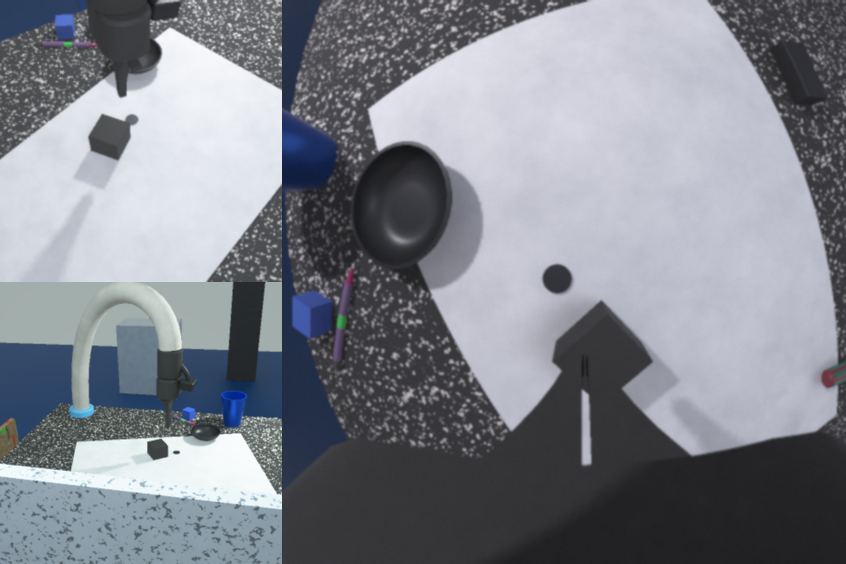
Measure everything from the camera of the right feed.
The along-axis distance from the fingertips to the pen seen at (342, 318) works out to 3.1 inches.
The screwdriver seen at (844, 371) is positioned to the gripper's right.
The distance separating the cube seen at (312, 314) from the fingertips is 10.2 inches.
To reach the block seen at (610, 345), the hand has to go right.
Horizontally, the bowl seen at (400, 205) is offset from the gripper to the left.
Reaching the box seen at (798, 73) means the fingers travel 7.9 inches to the right, 8.6 inches up and 2.7 inches forward.
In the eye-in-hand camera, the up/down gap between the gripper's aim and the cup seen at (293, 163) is 5.0 inches up.
